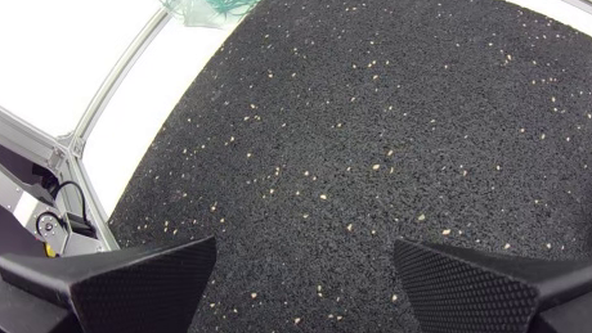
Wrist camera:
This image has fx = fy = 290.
Q1. Tell me the distance from the viewpoint to the spot at pixel (242, 315). In cm, please.
A1. Depth: 27.3 cm.

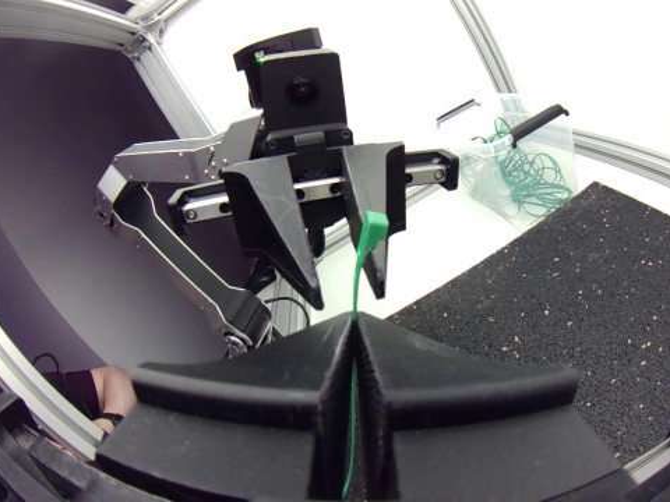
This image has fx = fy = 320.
Q2. Tell me the distance from the viewpoint to the spot at pixel (443, 198). In cm, please.
A2. Depth: 70.9 cm.

